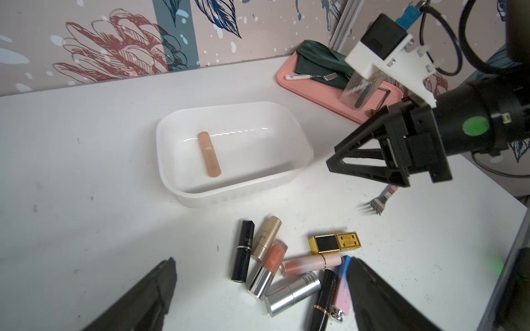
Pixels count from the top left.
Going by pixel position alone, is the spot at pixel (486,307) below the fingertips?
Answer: yes
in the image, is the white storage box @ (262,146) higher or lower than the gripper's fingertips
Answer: higher
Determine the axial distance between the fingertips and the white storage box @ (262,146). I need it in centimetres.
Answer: 30.0
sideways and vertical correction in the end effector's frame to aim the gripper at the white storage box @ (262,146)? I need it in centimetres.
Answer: 0.2 to the right / 6.2 down
